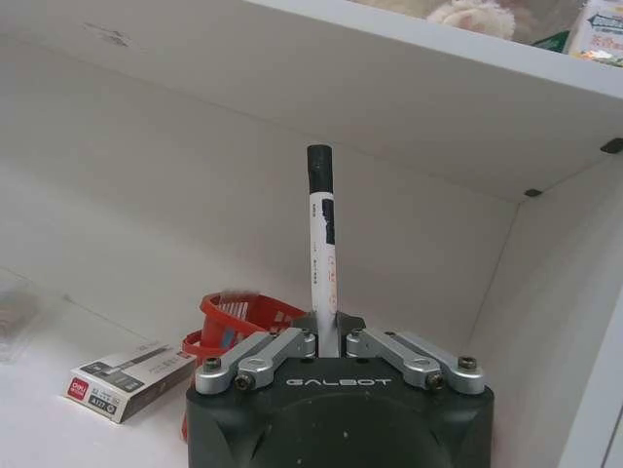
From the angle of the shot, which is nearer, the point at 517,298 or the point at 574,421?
the point at 574,421

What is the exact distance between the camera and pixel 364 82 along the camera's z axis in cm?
30.1

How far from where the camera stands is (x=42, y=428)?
26.3cm

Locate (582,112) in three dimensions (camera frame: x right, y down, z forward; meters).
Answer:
(0.170, -0.078, 0.235)

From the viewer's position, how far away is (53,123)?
55.7cm

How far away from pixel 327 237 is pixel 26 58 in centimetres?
63.6

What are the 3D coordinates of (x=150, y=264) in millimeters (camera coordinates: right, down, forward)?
(-207, 36, 502)

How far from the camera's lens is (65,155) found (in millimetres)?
546

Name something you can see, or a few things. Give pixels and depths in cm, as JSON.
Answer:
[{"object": "black-capped pen", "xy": [323, 254], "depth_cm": 21.0}]

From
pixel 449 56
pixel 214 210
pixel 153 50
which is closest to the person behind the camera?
pixel 449 56

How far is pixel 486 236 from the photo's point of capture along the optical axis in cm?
43.7

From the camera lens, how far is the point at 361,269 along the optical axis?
0.45 metres

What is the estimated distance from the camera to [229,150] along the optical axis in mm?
500

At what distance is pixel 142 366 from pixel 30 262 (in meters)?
0.30

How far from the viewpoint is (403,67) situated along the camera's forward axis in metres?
0.26

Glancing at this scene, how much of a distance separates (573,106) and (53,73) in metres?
0.66

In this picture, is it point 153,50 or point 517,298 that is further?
point 153,50

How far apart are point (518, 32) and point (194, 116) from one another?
38.7 cm
